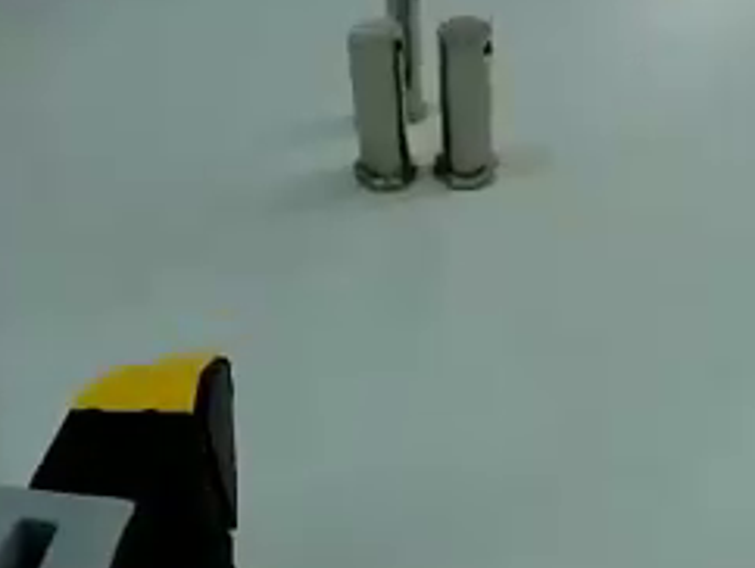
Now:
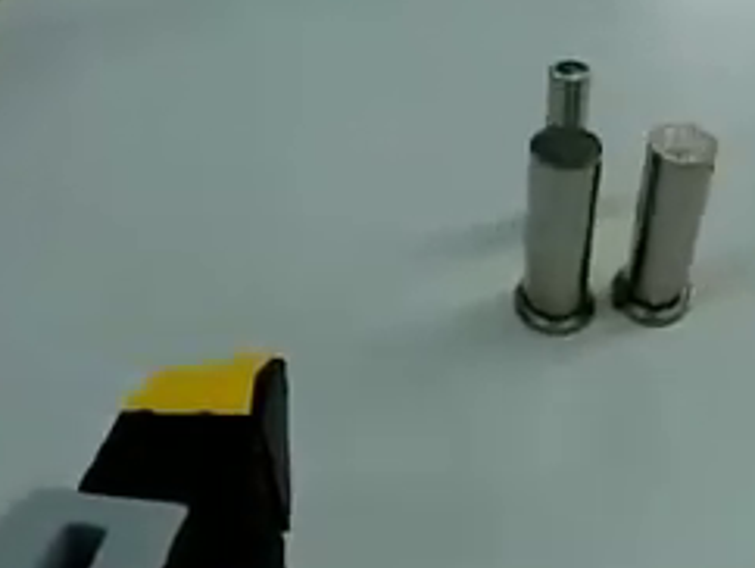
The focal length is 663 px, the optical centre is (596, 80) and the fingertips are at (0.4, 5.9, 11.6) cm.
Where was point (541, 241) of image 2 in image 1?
[365, 115]
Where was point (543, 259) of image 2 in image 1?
[368, 130]
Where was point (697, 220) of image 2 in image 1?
[487, 100]
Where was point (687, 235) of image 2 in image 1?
[483, 114]
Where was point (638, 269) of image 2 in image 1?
[447, 143]
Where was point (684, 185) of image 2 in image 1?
[469, 67]
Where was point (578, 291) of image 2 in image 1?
[400, 159]
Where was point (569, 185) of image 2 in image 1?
[380, 69]
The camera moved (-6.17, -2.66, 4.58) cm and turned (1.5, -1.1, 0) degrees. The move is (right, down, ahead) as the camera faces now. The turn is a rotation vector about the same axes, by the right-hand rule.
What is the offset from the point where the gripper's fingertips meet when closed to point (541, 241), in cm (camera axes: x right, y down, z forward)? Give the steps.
Match in image 1: (365, 115)
Lens distortion: small
Corrected for the turn = (365, 115) rotated by (-1.5, 1.1, 0) degrees = (379, 132)
Shift in x = 379 − 541 = -162 px
Pixels from centre = 379 − 596 = -217 px
Depth = (focal length × move right − pixels from centre × move ahead) ÷ shift = (663 × (-6.17) − (-217) × 4.58) ÷ (-162) = (-4090.71 − (-993.86)) ÷ (-162) = -3096.85 ÷ (-162) = 19.1 cm
Right of the camera ≈ -1.6 cm
Down from the camera ≈ 4.8 cm
Offset = (right, down, depth) − fingertips = (-1.6, 4.8, 19.1) − (0.4, 5.9, 11.6) = (-2.0, -1.1, 7.5) cm
Between the fingers? no
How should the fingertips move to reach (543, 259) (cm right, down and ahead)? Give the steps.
Match in image 1: (368, 130)
Lens distortion: small
Corrected for the turn = (368, 130) rotated by (-1.5, 1.1, 0) degrees = (382, 147)
Shift in x = 382 − 543 = -161 px
Pixels from centre = 382 − 596 = -214 px
Depth = (focal length × move right − pixels from centre × move ahead) ÷ shift = (663 × (-6.17) − (-214) × 4.58) ÷ (-161) = (-4090.71 − (-980.12)) ÷ (-161) = -3110.59 ÷ (-161) = 19.3 cm
Right of the camera ≈ -1.6 cm
Down from the camera ≈ 5.4 cm
Offset = (right, down, depth) − fingertips = (-1.6, 5.4, 19.3) − (0.4, 5.9, 11.6) = (-2.0, -0.5, 7.7) cm
Between the fingers? no
